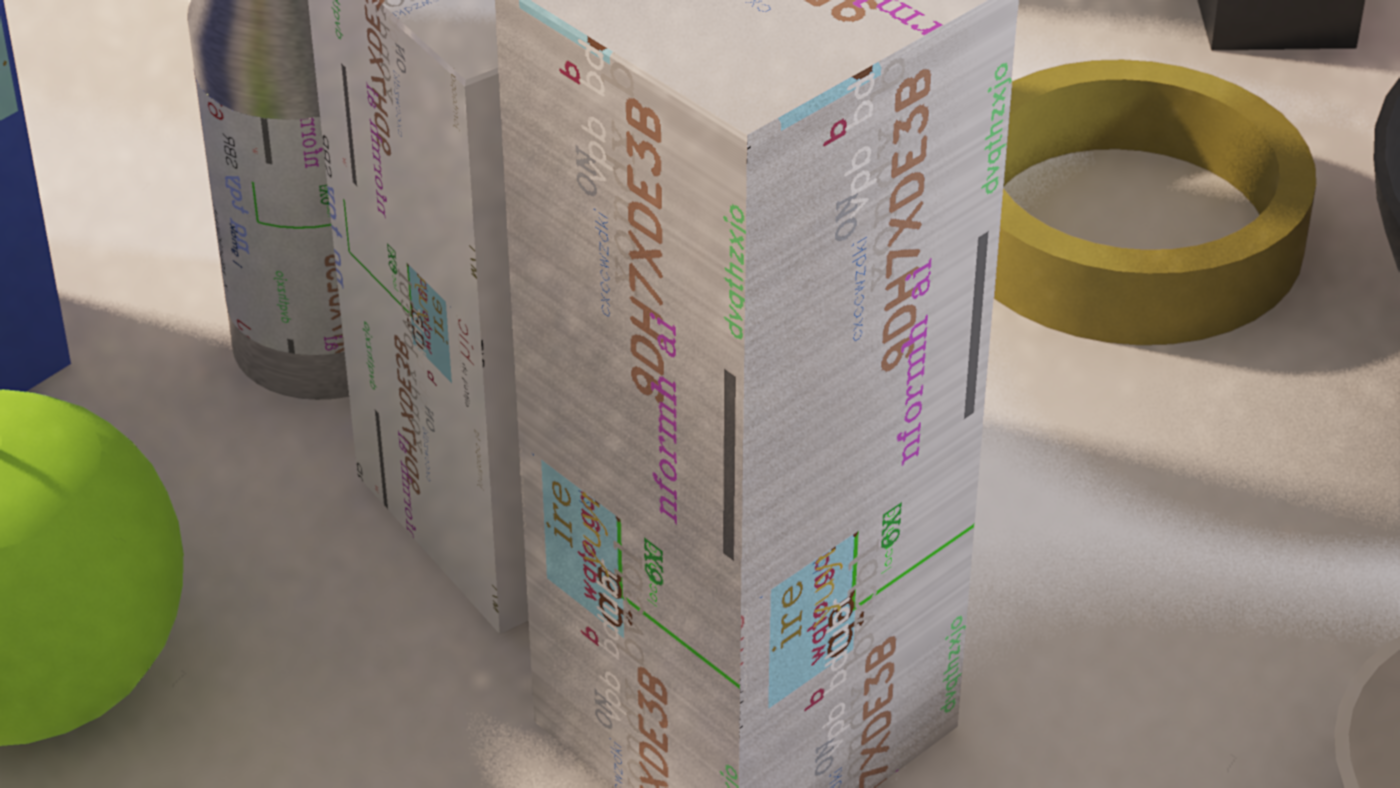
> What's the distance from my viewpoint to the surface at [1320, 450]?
0.734 m
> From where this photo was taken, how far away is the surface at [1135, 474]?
0.727 m
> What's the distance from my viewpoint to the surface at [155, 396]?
0.749 m
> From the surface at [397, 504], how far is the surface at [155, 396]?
0.081 m
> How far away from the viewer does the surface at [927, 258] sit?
0.557 m
